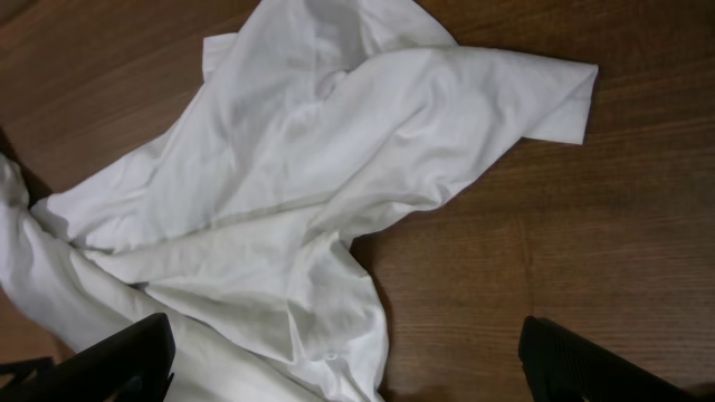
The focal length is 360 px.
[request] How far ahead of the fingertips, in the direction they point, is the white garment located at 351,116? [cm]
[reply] 17.7
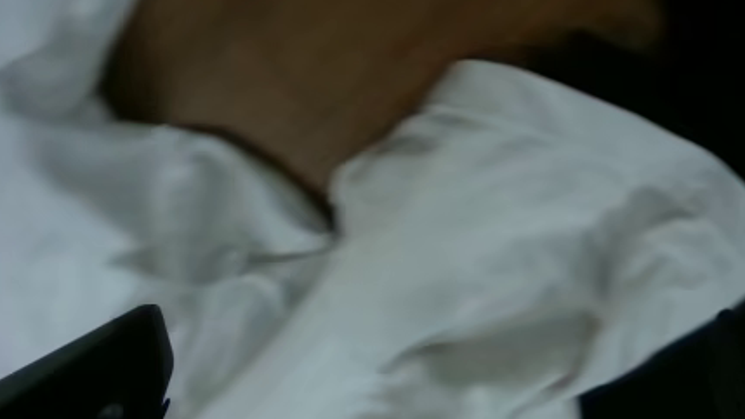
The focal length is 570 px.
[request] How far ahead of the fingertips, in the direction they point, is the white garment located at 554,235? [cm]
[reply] 12.6
